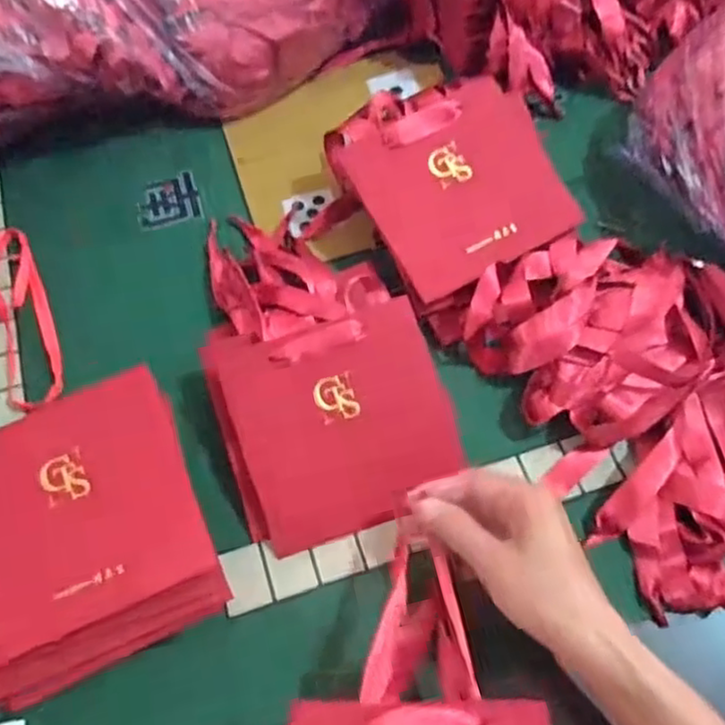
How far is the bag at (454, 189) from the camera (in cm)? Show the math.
Endpoints: (378, 94), (477, 279)
Actual size ≈ 16.2 cm
Apparent size = √((477 - 378)² + (279 - 94)²) = 210 px
Focal length ≈ 680 px
Depth = focal length × actual size / apparent size = 680 × 16.2 / 210 = 52.5 cm
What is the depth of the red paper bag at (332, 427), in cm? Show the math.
Endpoints: (222, 326), (287, 556)
Actual size ≈ 16.1 cm
Apparent size = √((287 - 222)² + (556 - 326)²) = 239 px
Depth = focal length × actual size / apparent size = 680 × 16.1 / 239 = 45.8 cm
